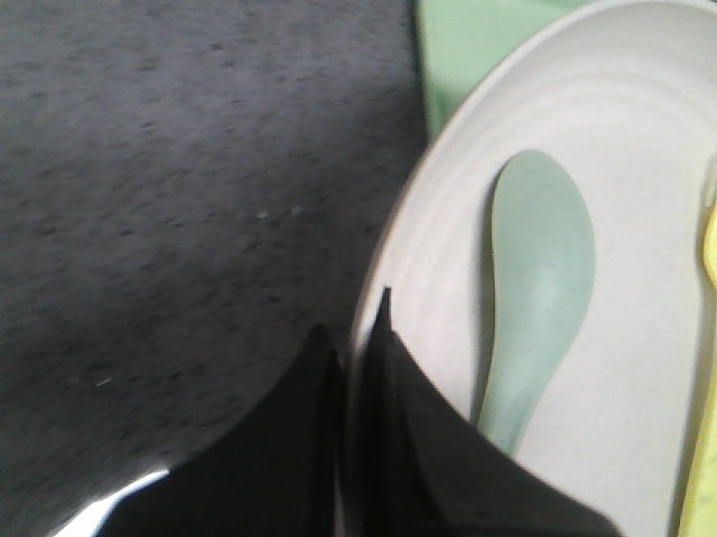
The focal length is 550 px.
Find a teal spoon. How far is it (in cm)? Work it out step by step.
Position in the image: (543, 241)
Edge pixels: (532, 414), (548, 156)
Apparent span = √((548 - 532)² + (414 - 156)²) = 258 px
True span ≈ 8.4 cm
Depth = focal length · true span / apparent span = 550 · 8.4 / 258 = 17.9 cm
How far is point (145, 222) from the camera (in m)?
0.215
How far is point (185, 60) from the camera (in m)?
0.237
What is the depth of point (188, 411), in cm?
20.8
